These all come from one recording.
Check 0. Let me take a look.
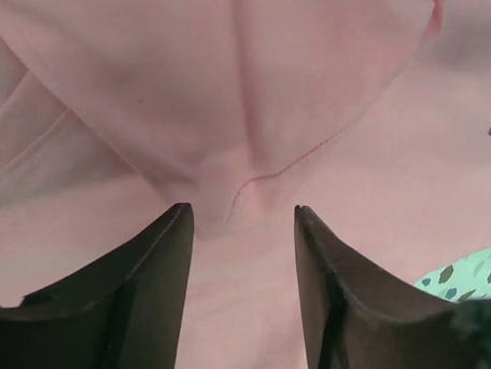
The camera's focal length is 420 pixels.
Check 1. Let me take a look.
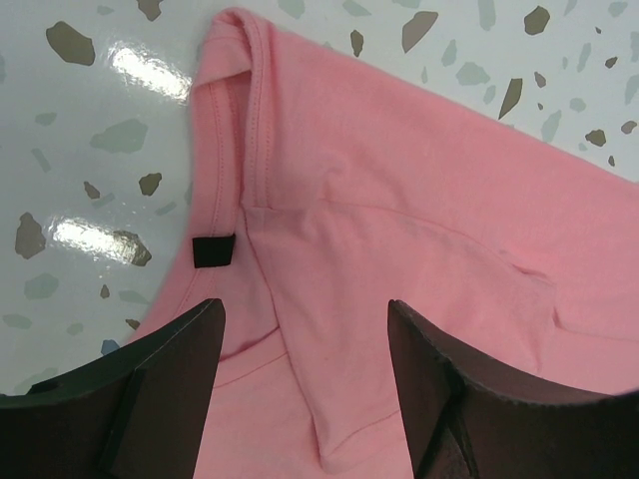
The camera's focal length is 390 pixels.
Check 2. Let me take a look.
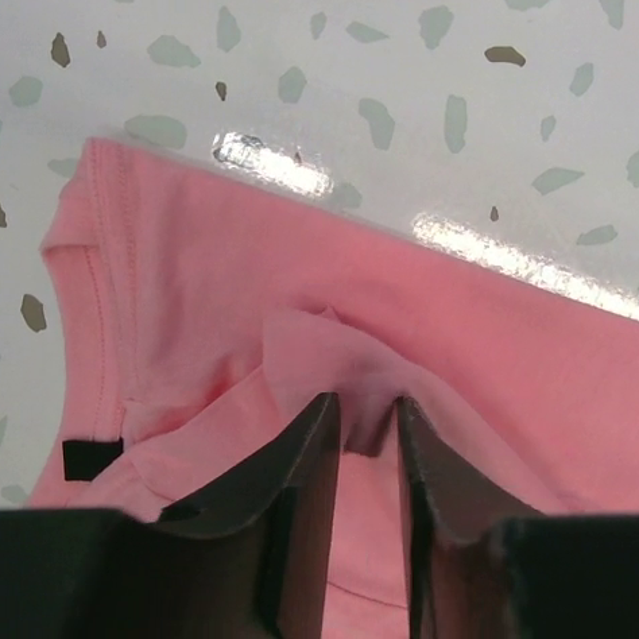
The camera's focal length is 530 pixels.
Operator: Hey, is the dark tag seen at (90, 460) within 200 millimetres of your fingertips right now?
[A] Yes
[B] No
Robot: A
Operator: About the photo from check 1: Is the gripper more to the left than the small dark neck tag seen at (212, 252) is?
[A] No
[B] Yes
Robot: A
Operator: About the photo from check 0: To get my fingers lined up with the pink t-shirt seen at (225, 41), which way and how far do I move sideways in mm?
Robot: Left: 6 millimetres
